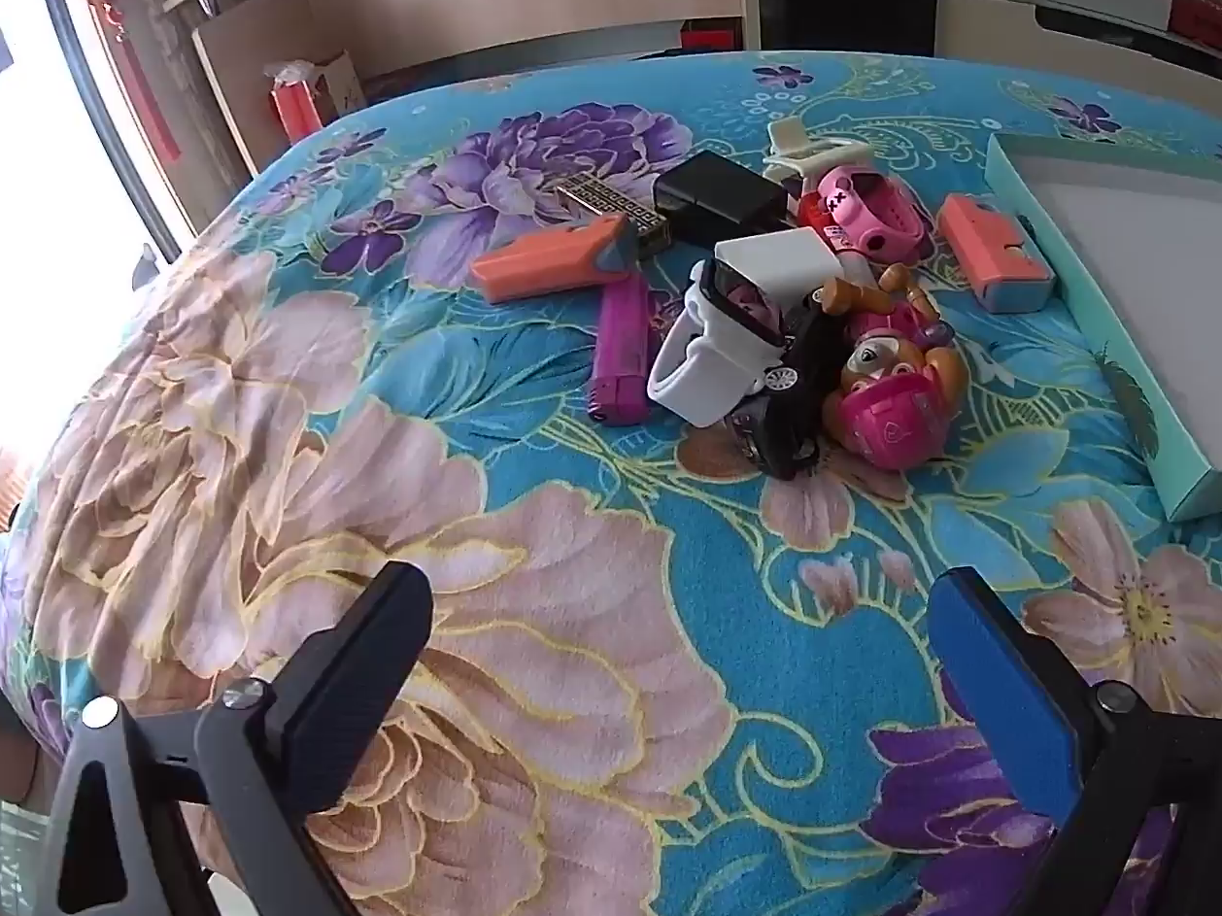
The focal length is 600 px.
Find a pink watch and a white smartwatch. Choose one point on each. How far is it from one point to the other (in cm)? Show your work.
Pink watch: at (883, 235), depth ~ 23.2 cm
White smartwatch: at (721, 345), depth ~ 16.6 cm
Difference across the image ~ 9.0 cm
Depth difference = 23.2 - 16.6 = 6.6 cm
Straight-line distance = sqrt(difference across the image**2 + depth difference**2) = sqrt(9.0**2 + 6.6**2) = 11.2 cm
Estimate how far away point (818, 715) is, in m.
0.135
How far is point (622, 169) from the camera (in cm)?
33.6
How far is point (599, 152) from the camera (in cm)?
35.4
